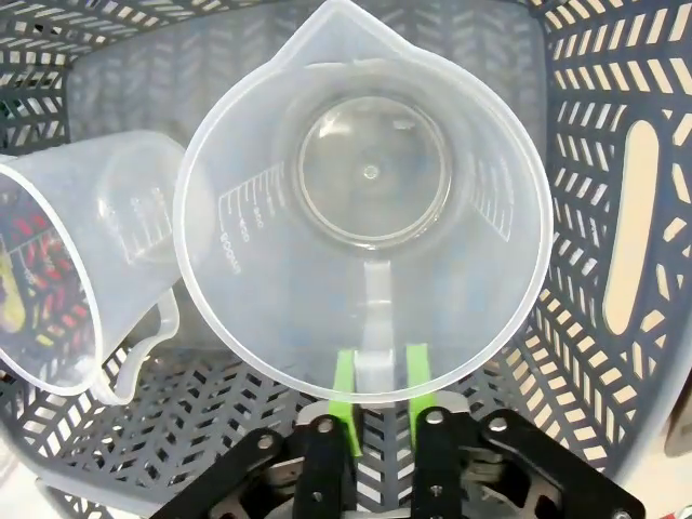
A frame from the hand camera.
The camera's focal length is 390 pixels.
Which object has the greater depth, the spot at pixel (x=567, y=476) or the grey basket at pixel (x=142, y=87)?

The grey basket at pixel (x=142, y=87).

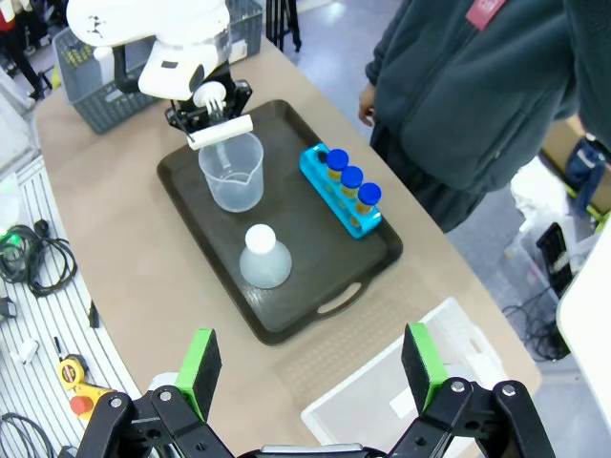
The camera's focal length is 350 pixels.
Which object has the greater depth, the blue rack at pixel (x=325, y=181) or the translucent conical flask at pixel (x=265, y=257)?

The blue rack.

